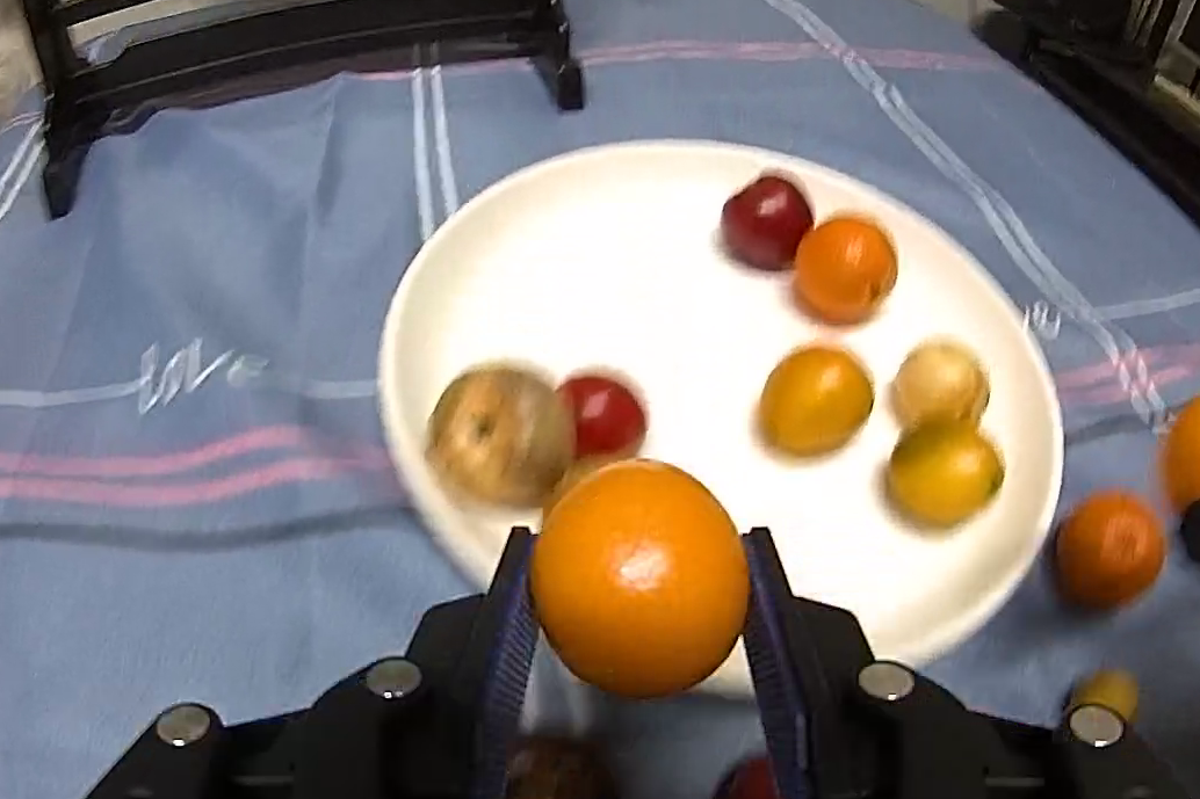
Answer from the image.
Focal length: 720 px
As a diptych made by cutting this image in two, which panel omits the part of the black stand @ (x=375, y=28), right or left?
right
Pushing the black stand @ (x=375, y=28) from its right side in the image, would it travel toward the edge or the middle of the photo?
the edge
